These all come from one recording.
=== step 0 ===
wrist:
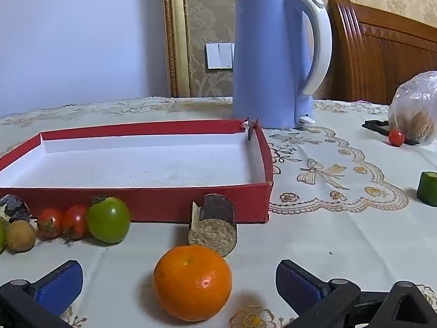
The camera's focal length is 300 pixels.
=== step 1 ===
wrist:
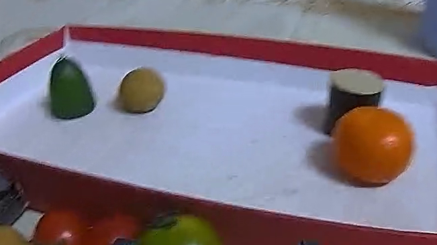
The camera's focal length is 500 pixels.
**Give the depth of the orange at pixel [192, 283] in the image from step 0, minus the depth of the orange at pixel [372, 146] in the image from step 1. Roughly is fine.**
-4 in

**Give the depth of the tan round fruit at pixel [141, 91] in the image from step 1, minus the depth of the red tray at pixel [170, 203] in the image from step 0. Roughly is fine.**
3 in

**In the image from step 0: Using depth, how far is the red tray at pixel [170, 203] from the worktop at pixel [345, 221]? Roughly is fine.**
Approx. 6 in

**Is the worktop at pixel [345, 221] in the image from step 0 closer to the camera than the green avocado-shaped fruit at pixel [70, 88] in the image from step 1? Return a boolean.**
True

